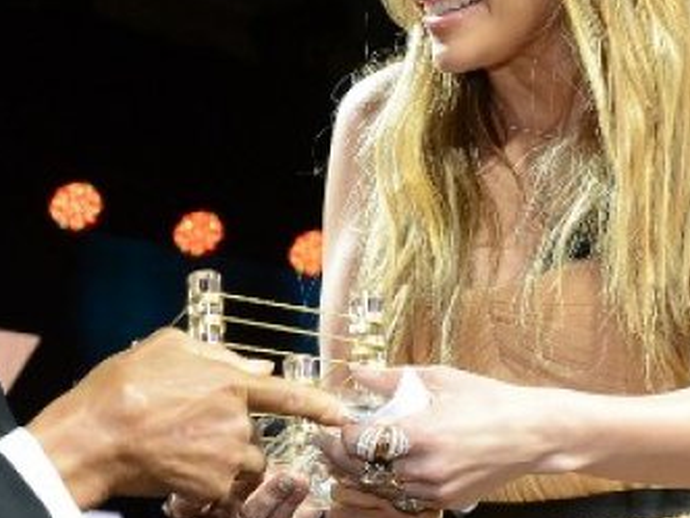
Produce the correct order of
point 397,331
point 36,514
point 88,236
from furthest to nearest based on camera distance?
point 88,236, point 397,331, point 36,514

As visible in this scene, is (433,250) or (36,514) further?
(433,250)

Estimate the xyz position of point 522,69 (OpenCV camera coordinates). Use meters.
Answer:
(0.19, -0.20, 2.66)

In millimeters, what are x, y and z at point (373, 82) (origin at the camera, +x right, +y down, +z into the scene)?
(31, -201, 2826)

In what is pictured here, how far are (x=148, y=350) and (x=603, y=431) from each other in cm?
50

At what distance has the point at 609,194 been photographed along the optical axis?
2485 millimetres

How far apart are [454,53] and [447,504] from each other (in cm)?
63

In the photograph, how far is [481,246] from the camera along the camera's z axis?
2614 millimetres

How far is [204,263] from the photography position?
27.3 feet

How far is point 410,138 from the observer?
2677 millimetres

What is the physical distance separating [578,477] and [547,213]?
281 millimetres

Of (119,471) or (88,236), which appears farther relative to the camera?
(88,236)

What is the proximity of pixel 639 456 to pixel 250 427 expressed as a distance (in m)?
0.48

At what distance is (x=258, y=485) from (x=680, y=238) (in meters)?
0.57

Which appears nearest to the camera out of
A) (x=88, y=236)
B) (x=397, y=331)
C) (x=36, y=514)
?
(x=36, y=514)

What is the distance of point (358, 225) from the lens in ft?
8.99

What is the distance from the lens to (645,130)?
97.1 inches

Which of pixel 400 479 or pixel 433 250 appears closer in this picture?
pixel 400 479

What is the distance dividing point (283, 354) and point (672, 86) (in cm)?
56

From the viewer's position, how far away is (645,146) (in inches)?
96.9

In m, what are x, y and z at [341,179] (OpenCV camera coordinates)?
(0.00, -0.09, 2.81)

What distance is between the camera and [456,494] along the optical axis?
2.08 metres

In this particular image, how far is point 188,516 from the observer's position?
2.08 meters
